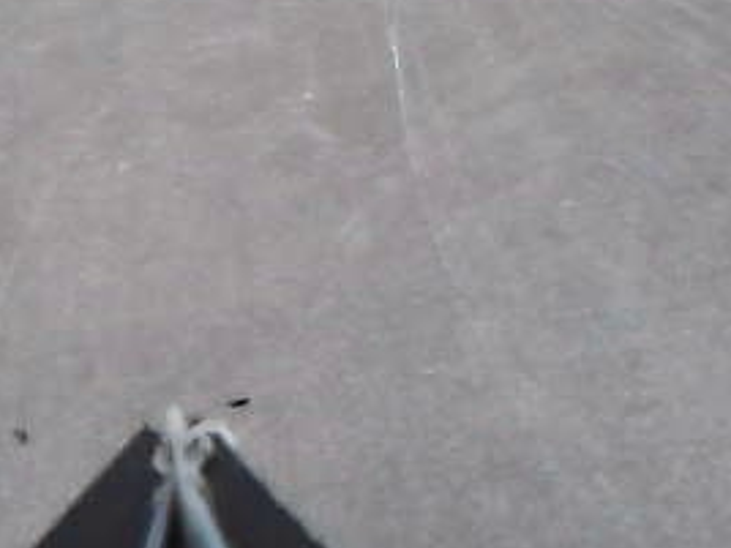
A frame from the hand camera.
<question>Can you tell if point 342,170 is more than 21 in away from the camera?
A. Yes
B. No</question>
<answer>B. No</answer>
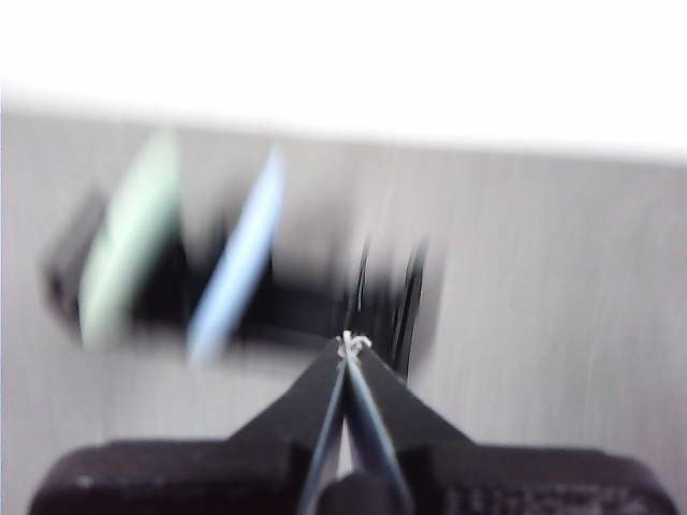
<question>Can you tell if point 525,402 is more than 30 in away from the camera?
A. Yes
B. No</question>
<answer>B. No</answer>
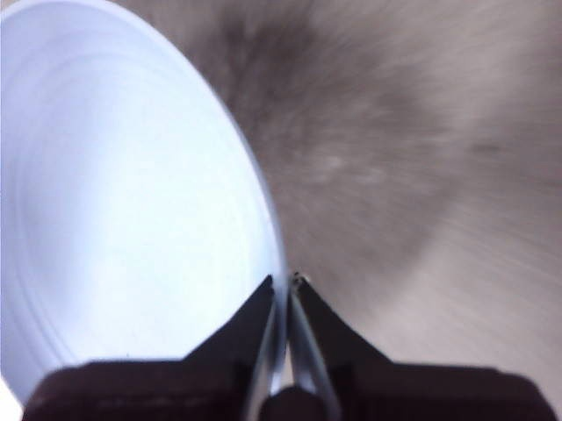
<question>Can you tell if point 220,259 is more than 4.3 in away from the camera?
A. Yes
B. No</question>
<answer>A. Yes</answer>
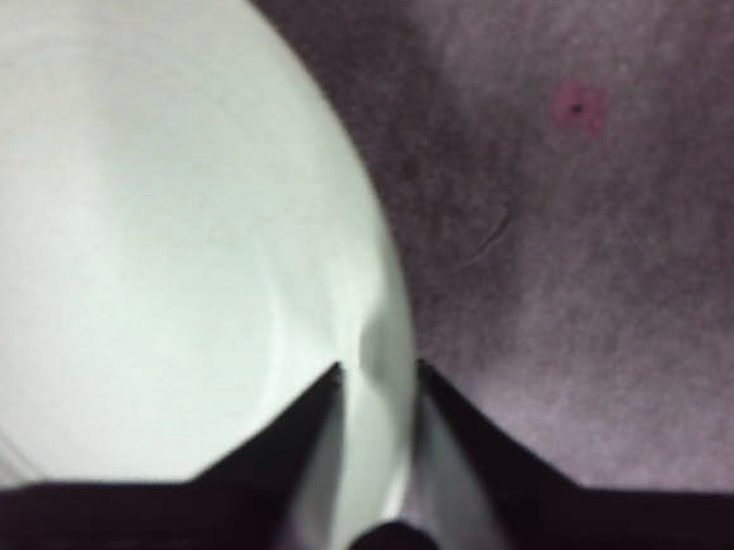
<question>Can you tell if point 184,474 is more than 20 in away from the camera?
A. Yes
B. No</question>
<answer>B. No</answer>
